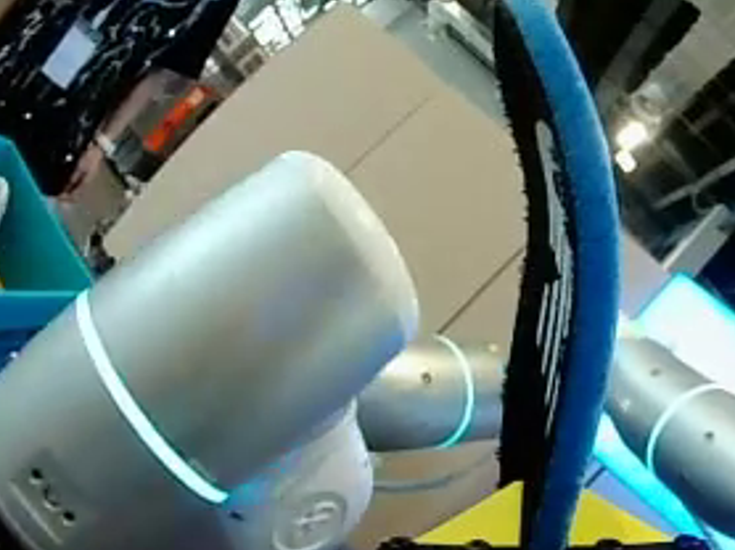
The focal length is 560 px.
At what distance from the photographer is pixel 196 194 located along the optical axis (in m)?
2.484

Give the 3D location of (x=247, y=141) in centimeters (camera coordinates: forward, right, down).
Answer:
(247.1, -57.2, -58.7)

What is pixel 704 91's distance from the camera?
521.9cm

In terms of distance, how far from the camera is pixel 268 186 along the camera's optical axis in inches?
8.46

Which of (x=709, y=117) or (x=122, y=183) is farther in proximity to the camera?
(x=709, y=117)

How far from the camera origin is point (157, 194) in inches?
100.46

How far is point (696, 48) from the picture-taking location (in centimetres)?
473.8

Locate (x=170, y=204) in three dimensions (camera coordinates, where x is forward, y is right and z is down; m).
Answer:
(2.514, -0.946, -0.312)

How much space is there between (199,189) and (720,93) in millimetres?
5520

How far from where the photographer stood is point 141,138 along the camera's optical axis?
3.856 metres

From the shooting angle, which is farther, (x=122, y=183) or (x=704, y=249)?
(x=704, y=249)

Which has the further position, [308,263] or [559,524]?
[308,263]

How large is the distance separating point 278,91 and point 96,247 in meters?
1.352

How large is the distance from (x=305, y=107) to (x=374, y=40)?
441 mm

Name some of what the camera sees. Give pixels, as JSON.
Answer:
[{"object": "insole", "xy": [548, 308]}]

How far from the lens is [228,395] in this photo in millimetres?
191

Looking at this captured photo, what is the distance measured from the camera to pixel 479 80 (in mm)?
7957

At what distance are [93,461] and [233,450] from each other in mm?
54
